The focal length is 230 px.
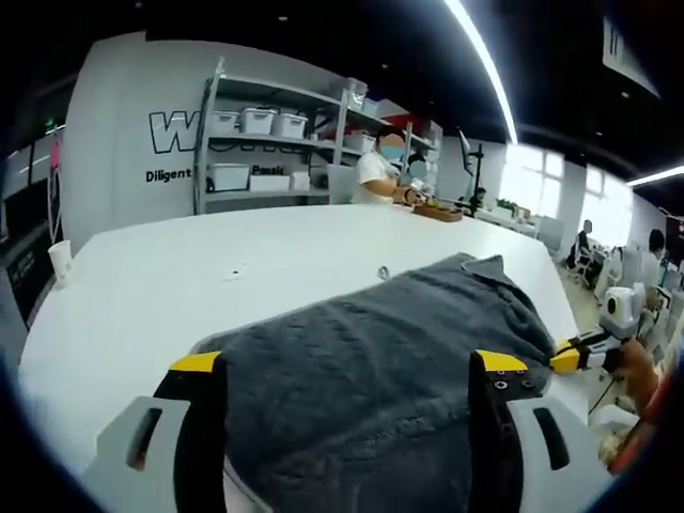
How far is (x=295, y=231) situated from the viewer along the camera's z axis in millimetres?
686

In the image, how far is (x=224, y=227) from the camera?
25.86 inches

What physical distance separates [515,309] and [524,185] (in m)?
6.128

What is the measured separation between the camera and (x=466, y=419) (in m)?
0.143

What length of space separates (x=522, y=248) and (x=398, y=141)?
118.5 cm

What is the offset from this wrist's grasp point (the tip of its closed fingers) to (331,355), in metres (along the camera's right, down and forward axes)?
(-0.013, 0.053, 0.096)

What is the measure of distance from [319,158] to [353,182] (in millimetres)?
1591

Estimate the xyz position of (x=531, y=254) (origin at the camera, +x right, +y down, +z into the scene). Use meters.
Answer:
(0.882, -0.006, 0.812)

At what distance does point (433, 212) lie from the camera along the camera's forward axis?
52.02 inches

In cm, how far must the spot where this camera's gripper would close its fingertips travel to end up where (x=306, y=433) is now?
8.8

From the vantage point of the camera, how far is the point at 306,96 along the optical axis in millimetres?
2006

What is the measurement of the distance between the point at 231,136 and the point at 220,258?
1.719 metres

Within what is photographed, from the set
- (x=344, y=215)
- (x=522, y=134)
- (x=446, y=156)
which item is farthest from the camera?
(x=446, y=156)

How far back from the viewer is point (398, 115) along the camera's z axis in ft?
13.474

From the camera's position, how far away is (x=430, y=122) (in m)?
4.433

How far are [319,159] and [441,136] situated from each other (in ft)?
13.189

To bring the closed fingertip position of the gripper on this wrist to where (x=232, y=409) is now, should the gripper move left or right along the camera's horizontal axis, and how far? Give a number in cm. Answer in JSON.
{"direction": "left", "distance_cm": 9.0}

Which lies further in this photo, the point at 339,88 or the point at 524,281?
the point at 339,88

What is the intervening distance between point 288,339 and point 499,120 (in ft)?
18.572

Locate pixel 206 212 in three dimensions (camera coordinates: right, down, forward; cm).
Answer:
(-156.3, -49.1, 214.9)

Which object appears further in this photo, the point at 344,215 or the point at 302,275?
the point at 344,215

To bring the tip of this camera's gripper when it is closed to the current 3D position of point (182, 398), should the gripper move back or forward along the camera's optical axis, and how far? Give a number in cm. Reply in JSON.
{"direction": "back", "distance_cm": 6.2}

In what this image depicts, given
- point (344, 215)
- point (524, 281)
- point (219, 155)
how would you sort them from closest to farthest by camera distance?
point (524, 281), point (344, 215), point (219, 155)

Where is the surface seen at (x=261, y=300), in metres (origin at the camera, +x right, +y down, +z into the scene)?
(-0.125, 0.066, 0.312)

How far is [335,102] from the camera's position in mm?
2190

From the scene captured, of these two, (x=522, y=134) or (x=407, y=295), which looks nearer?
(x=407, y=295)

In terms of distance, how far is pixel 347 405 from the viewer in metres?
0.163
